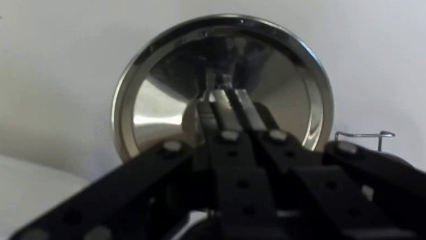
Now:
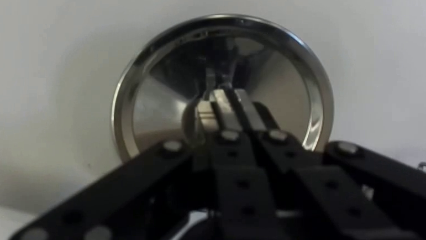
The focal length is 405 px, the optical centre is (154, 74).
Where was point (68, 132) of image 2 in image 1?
[82, 107]
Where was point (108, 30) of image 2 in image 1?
[118, 29]
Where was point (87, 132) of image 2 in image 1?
[97, 107]
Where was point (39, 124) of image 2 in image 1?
[59, 99]
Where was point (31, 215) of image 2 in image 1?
[49, 171]
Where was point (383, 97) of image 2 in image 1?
hidden
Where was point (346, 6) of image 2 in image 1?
[294, 21]
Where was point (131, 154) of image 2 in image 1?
on the gripper
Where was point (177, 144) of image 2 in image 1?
on the gripper
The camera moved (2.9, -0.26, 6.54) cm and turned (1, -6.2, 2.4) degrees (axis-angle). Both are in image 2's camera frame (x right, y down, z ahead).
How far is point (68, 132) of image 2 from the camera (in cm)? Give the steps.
Same point in image 1: (82, 107)
Lens distortion: small
Without the rotation = (82, 107) rotated by (-1, 6.2, -2.4) degrees = (128, 116)
Disparity in x = 128 - 68 = 60 px
Pixels from centre = 128 - 154 = -26 px
Depth = (focal length · move right - pixels from centre · move ahead) / disparity = (405 · 2.9 - (-26) · 6.54) / 60 = (1174.5 - (-170.04)) / 60 = 1344.54 / 60 = 22.4 cm
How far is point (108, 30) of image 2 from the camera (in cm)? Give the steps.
Same point in image 1: (118, 29)
Lens distortion: small
Without the rotation = (118, 29) rotated by (-1, 6.2, -2.4) degrees = (160, 37)
Disparity in x = 160 - 108 = 52 px
Pixels from centre = 160 - 154 = 6 px
Depth = (focal length · move right - pixels from centre · move ahead) / disparity = (405 · 2.9 - 6 · 6.54) / 52 = (1174.5 - 39.24) / 52 = 1135.26 / 52 = 21.8 cm
